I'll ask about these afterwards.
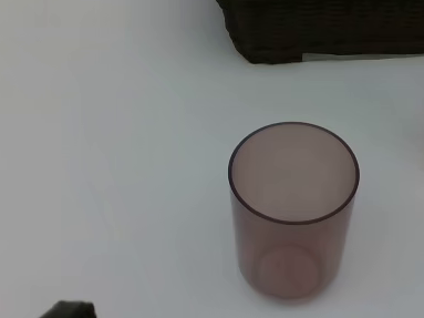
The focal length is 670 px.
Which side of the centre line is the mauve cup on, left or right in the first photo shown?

right

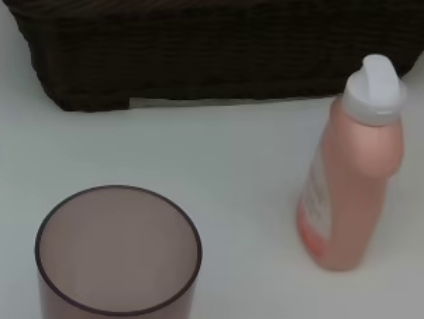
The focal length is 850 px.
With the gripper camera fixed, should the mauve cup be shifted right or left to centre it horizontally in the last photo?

right

